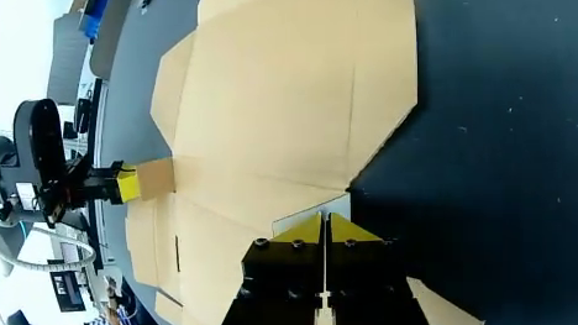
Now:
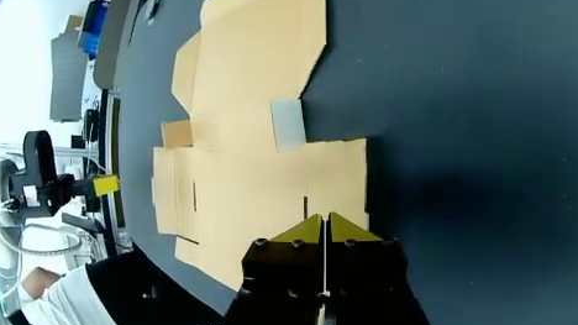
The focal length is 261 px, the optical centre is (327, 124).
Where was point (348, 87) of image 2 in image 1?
[445, 179]
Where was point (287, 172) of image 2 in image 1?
hidden
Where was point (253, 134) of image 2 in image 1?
[263, 212]
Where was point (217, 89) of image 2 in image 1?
[210, 124]
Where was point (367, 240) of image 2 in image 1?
on the gripper
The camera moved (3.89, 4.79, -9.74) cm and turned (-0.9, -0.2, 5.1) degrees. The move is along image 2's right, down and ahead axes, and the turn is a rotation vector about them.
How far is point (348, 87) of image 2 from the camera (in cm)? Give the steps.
Same point in image 1: (445, 179)
Lens distortion: too large to triangulate
Depth by eye ≈ 20.4 cm
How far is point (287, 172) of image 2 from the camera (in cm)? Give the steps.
Same point in image 1: hidden, so can't triangulate
Depth by eye ≈ 23.1 cm
